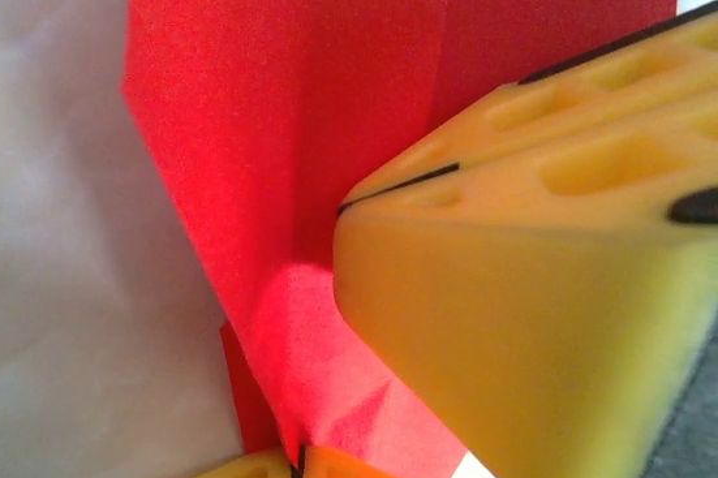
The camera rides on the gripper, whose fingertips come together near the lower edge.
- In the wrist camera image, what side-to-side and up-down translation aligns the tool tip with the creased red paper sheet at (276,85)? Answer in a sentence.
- I'd say 0.3 centimetres to the left and 6.7 centimetres up.
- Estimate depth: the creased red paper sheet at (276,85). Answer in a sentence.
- Its depth is about 6.2 centimetres.
